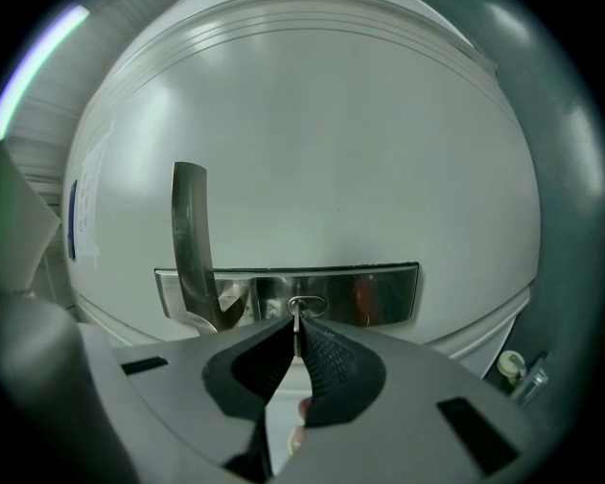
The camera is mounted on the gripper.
| farther from camera (the round keyhole seen at (307,305) vs the lever seen at (191,236)) | The round keyhole. |
| sensor-to-spot at pixel (220,328) distance | 8.9 cm. |
| camera range to the spot at pixel (381,304) | 13.6 cm. |
| camera-to-spot at pixel (319,134) distance | 13.4 cm. |
| camera-nearest of the spot at pixel (389,158) and the spot at pixel (300,346) | The spot at pixel (300,346). |
| depth to the spot at pixel (384,308) | 13.7 cm. |
| lens-to-spot at pixel (352,188) distance | 13.8 cm. |
